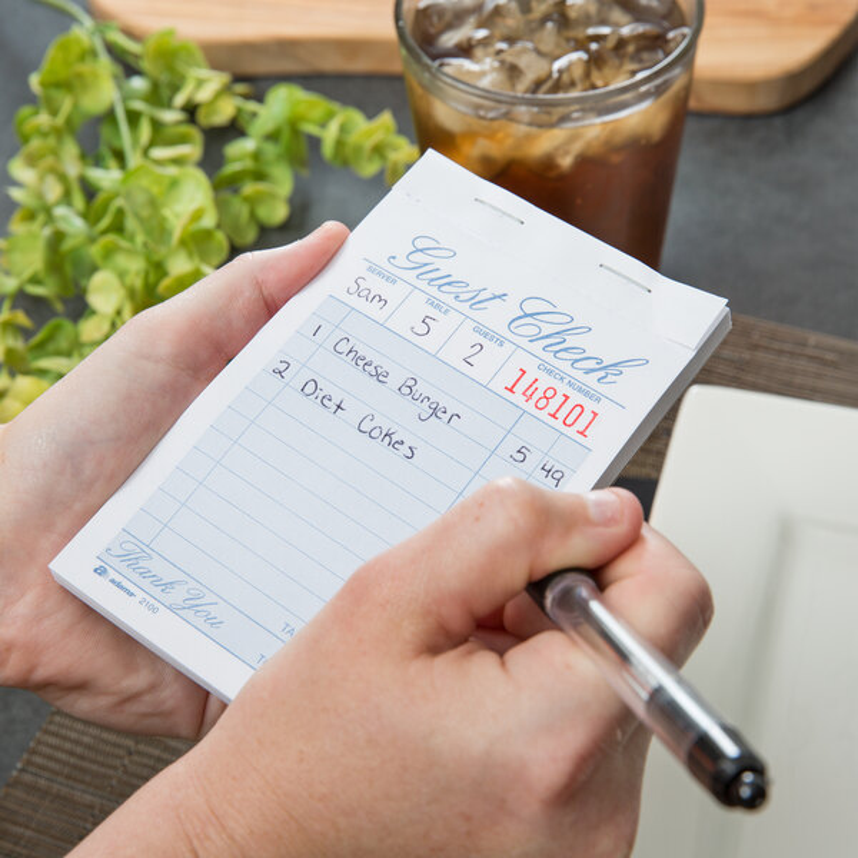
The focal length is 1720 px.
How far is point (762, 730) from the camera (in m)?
0.457
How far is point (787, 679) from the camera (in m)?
0.463
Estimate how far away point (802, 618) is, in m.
0.473
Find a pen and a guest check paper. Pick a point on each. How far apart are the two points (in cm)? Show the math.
Pen: at (654, 689), depth ≈ 33.6 cm
Guest check paper: at (389, 415), depth ≈ 42.4 cm
Offset in the image plane ≈ 7.7 cm
Depth offset = 42.4 - 33.6 = 8.8 cm
Distance = sqrt(offset in the image plane^2 + depth offset^2) = sqrt(7.7^2 + 8.8^2) = 11.7 cm
